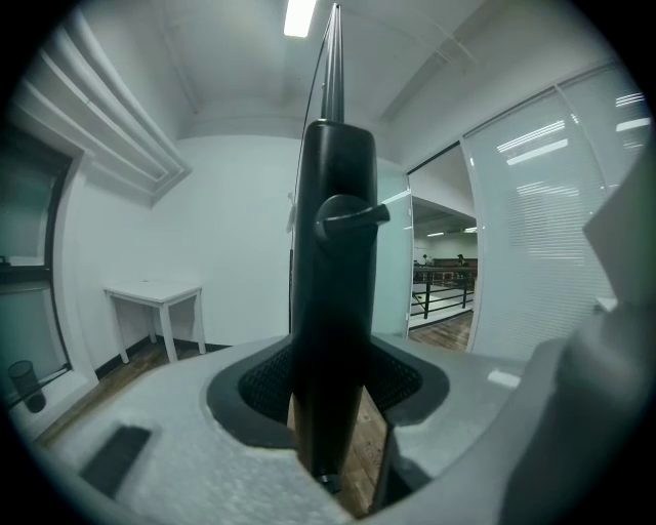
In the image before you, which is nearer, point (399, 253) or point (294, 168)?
point (294, 168)

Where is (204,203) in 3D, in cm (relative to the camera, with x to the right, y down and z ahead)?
(-135.0, -62.0, 136.8)

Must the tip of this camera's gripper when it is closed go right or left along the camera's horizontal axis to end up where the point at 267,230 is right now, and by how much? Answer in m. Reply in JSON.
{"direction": "left", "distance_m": 0.647}

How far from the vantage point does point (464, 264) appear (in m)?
3.490

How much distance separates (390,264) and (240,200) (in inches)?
73.33

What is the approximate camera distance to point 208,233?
1388 millimetres

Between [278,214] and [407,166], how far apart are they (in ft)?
6.329

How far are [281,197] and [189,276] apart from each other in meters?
1.329

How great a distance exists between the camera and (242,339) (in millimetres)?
1470

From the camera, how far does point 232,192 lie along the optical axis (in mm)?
1442

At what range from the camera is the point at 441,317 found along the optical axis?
239.6cm

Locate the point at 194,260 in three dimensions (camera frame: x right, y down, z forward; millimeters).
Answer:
(-1429, 8, 1348)

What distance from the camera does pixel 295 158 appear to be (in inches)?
62.83

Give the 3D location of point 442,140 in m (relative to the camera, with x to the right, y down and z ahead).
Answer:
(1.351, -1.418, 1.311)

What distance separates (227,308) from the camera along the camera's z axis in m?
1.435

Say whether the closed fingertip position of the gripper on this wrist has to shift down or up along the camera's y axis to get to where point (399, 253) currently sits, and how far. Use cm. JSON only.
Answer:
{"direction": "up", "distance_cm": 13.5}

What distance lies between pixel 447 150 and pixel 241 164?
2.357 metres

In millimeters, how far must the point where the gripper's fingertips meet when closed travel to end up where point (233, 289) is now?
1696

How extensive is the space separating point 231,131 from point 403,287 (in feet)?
9.771

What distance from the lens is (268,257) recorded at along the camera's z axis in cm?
153.9

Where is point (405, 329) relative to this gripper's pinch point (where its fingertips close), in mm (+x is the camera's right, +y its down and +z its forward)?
(1053, 905, 1789)

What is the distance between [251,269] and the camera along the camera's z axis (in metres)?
1.502

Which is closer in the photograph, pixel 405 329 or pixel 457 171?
pixel 405 329

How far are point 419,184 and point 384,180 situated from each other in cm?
93.7

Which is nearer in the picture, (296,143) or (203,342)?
(203,342)

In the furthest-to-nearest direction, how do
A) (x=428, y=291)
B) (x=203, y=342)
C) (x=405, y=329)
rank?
(x=428, y=291) → (x=405, y=329) → (x=203, y=342)

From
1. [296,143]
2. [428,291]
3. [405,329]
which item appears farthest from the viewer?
[428,291]
